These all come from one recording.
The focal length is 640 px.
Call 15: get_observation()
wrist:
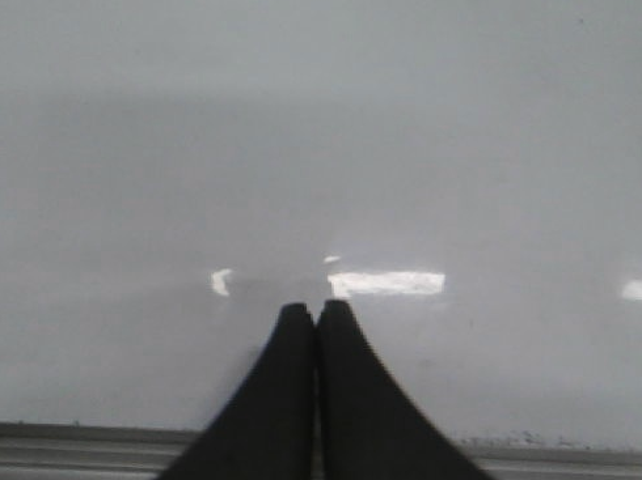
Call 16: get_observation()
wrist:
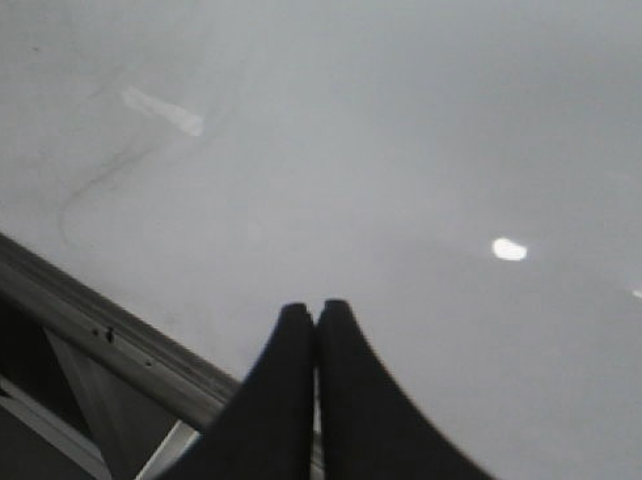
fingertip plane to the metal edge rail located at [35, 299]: 102 mm
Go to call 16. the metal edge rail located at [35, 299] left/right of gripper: left
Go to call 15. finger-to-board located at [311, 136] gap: 51 mm
